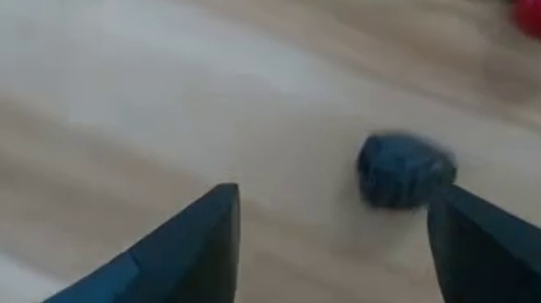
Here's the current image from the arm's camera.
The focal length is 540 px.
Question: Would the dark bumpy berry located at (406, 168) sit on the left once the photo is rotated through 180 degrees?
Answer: Yes.

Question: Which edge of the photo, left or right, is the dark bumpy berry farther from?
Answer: Left.

